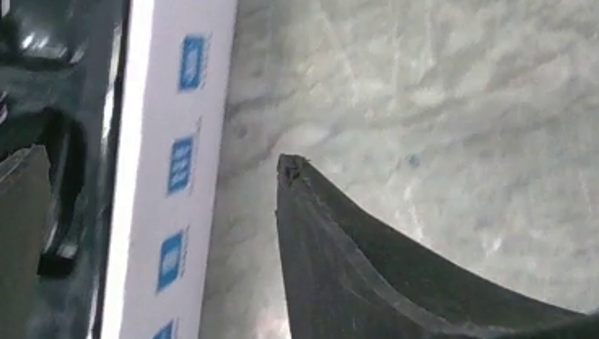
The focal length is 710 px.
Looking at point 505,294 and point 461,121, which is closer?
point 505,294

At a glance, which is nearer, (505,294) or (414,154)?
(505,294)

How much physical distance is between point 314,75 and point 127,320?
3.64 inches

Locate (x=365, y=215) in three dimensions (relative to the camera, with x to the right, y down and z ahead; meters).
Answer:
(0.009, 0.007, 0.111)

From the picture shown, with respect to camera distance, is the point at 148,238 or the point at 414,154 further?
the point at 414,154

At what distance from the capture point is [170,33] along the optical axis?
18.3 cm

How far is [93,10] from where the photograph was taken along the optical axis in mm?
185

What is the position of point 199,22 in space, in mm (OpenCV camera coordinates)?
(-29, -42, 199)

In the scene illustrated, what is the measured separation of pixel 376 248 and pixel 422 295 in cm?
1.7

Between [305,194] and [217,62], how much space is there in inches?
4.30

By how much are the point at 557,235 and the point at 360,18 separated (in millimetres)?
82

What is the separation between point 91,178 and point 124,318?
3.8cm

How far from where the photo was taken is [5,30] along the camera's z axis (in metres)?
0.20

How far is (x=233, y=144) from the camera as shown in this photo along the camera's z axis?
0.24 metres

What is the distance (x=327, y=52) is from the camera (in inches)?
8.72

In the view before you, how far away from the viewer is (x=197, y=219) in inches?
8.86

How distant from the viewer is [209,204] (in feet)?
0.77

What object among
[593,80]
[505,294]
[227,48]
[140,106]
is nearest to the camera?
[505,294]

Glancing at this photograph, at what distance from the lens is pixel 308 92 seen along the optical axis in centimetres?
22.5

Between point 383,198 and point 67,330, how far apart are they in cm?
10.1

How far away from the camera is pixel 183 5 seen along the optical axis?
0.617ft

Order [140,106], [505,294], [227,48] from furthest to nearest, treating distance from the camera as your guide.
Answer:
1. [227,48]
2. [140,106]
3. [505,294]

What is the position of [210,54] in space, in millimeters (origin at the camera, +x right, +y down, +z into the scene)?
(-27, -35, 211)
